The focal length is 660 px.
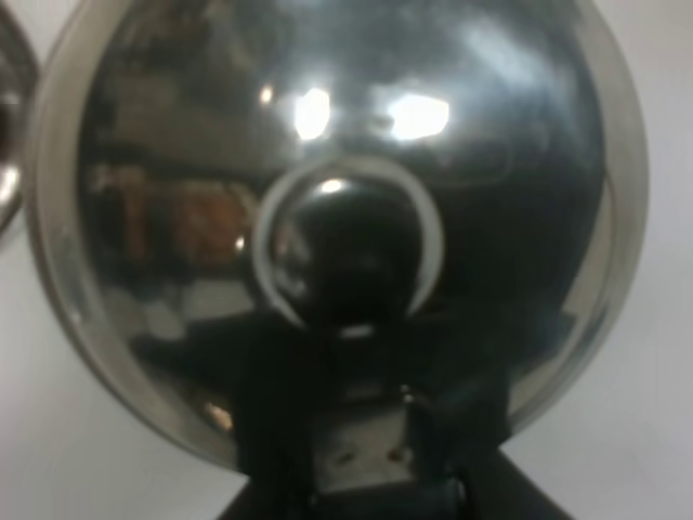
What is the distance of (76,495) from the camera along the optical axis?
9.59 inches

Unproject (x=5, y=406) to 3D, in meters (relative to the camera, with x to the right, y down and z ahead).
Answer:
(-0.110, 0.047, 0.215)

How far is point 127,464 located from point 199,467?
3.7 centimetres

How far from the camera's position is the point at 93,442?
0.24 metres

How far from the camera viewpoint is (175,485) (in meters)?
0.28

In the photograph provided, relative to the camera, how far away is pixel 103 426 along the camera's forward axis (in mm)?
244

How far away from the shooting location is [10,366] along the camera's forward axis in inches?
8.33

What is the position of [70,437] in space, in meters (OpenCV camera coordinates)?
(-0.098, 0.062, 0.235)

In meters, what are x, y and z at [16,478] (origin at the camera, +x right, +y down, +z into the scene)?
(-0.112, 0.073, 0.224)

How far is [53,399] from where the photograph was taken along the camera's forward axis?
226mm

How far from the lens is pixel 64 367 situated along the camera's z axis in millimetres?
225

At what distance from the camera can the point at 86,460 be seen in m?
0.24

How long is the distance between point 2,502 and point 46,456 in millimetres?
19

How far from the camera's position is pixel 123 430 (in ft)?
0.82
